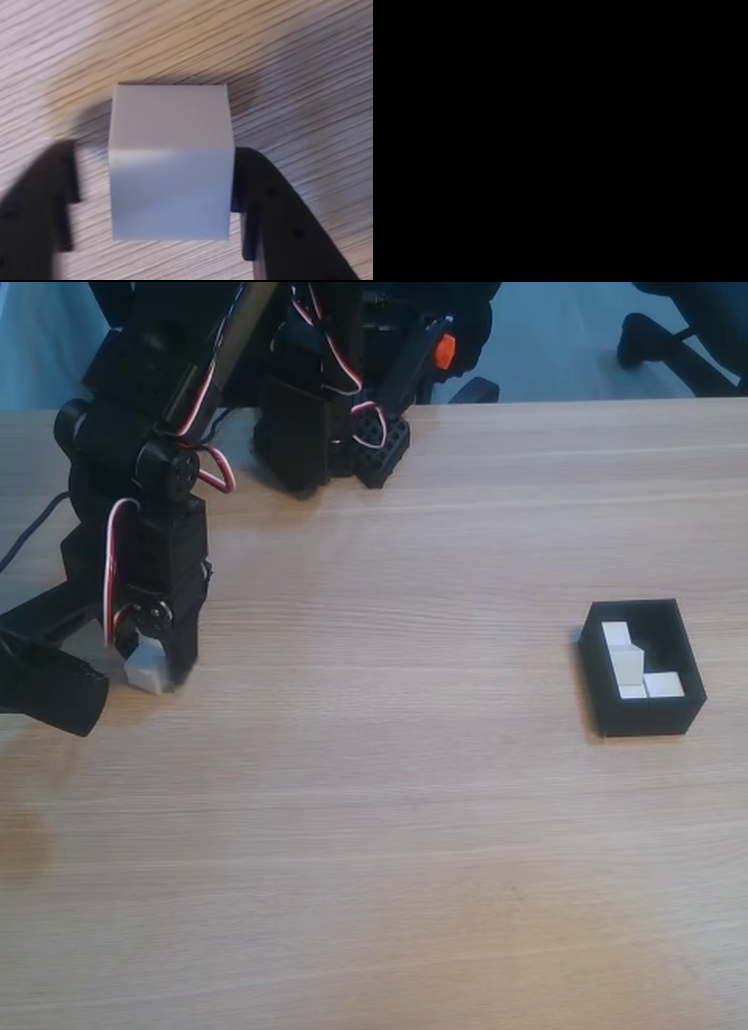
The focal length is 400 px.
**Less than 20 cm between the lens and point column 314, row 70? Yes or no?**
Yes.

**How far from the camera would you say point column 262, row 33 is in cm? Digits only.**
10.6

**Point column 349, row 226 is less than 24 cm from camera, true? Yes or no?**
Yes.

**Find the distance between point column 314, row 152 and the camera. Report lengths in cm. Digits only.**
11.8

**Next, the distance between point column 314, row 70 and point column 262, row 33. Report lengths in cm. Digits only.**
1.8

**Find the depth of point column 337, row 93. Report lengths in cm. Digits only.**
11.2

**How far is point column 226, row 264 from me, looking through this camera in cm? Digits only.**
13.1

